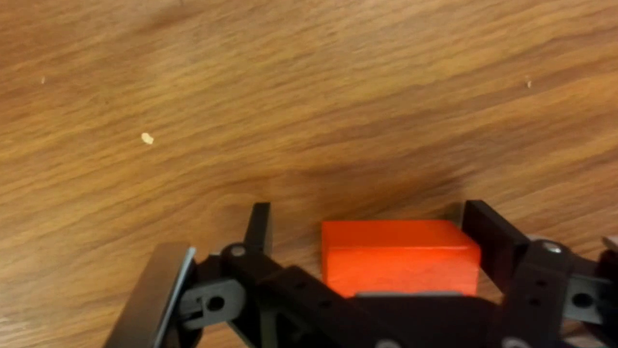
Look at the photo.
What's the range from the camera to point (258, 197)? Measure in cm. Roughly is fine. 16 centimetres
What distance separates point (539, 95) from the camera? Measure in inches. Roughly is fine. 6 inches
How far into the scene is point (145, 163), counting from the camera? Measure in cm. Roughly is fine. 16 centimetres
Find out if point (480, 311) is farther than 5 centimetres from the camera Yes
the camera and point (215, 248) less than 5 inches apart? No
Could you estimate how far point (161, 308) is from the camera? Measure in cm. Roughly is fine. 9 centimetres
